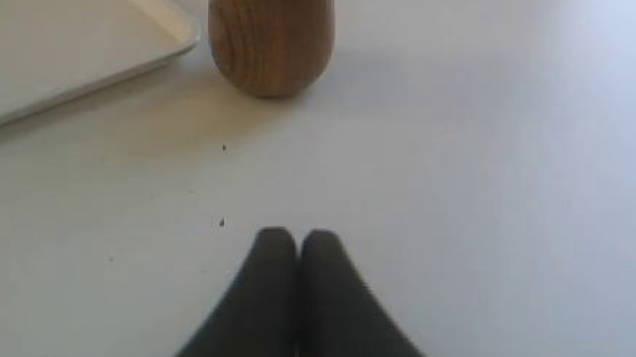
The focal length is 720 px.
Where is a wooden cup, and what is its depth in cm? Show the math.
Position in the image: (273, 16)
Edges: (208, 19), (333, 19)
Size in the image = 333 - 208 = 125 px
True size ~ 7.7 cm
Depth = focal length * true size / size in the image = 720 * 7.7 / 125 = 44.4 cm
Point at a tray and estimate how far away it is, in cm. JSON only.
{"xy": [15, 27], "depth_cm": 52.4}
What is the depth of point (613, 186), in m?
0.404
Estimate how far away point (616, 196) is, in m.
0.397
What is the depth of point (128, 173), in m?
0.405
